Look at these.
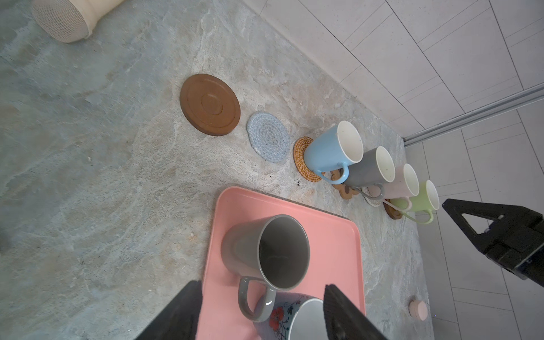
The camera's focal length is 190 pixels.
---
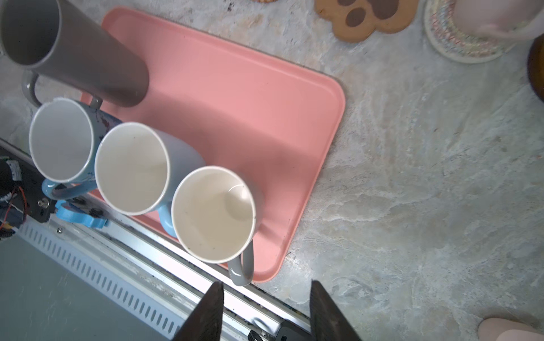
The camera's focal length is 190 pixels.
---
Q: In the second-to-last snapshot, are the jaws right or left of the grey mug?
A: left
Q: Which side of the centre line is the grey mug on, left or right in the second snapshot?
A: left
